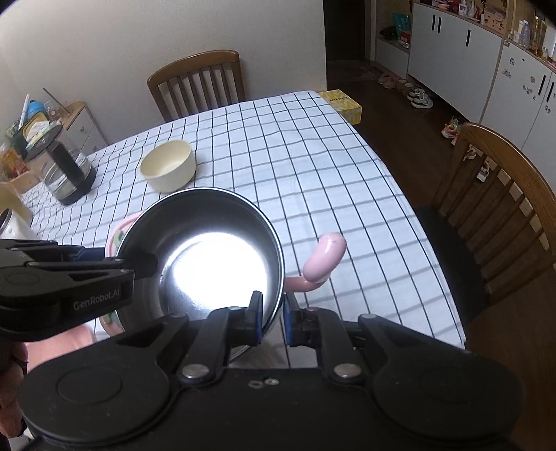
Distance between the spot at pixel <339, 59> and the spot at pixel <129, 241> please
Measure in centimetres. approximately 320.1 centimetres
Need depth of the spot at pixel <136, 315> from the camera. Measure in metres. approximately 0.153 metres
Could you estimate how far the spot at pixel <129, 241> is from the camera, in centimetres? approximately 15.8 centimetres
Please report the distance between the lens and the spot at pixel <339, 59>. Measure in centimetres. approximately 244.1 centimetres
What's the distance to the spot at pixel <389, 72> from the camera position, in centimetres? approximately 214.1 centimetres
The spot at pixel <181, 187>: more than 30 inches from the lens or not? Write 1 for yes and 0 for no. 0
